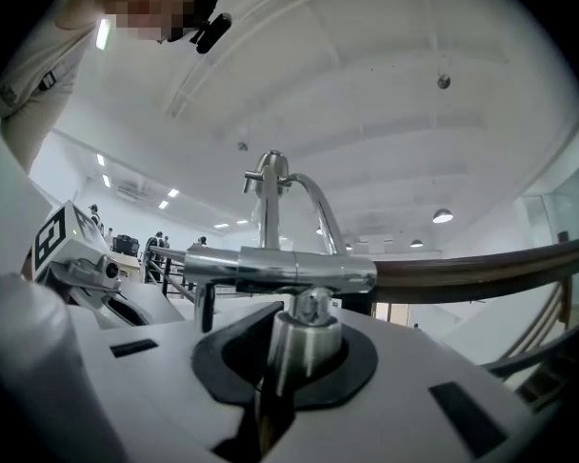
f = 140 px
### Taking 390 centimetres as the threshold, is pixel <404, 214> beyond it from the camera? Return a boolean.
True

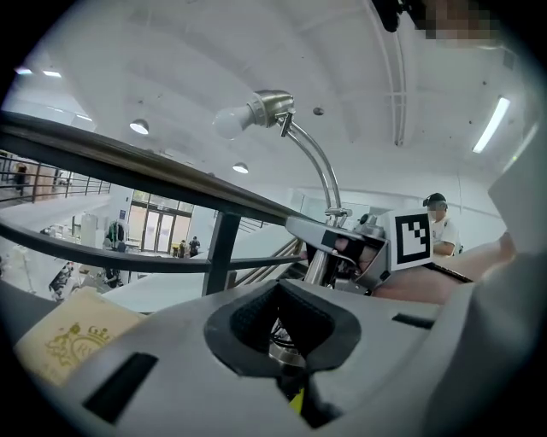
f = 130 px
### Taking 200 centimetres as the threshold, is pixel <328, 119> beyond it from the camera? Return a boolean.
True

